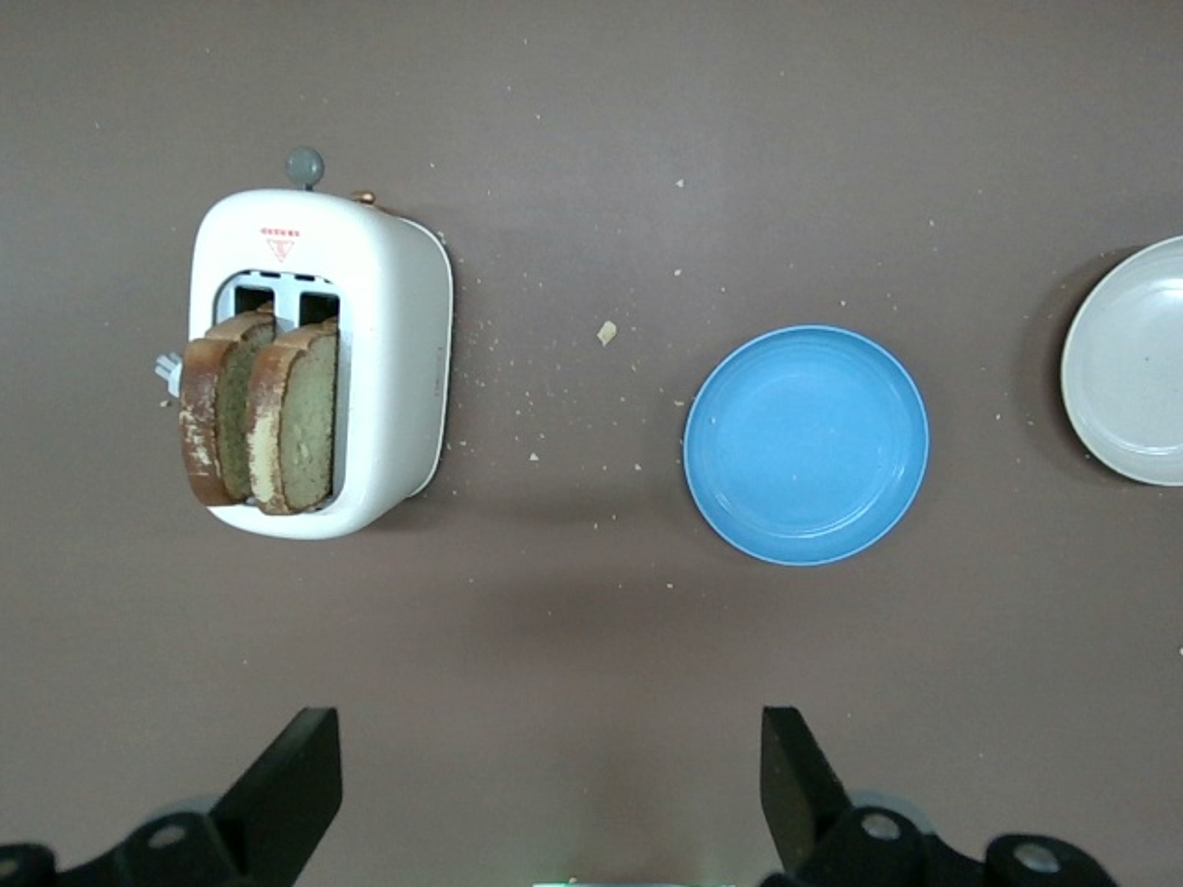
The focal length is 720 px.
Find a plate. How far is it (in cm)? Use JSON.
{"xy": [806, 425], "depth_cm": 59.4}
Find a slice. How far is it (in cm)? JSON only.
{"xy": [219, 359], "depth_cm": 38.5}
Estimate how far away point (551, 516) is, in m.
0.623
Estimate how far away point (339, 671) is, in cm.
65.8
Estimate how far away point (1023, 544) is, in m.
0.608
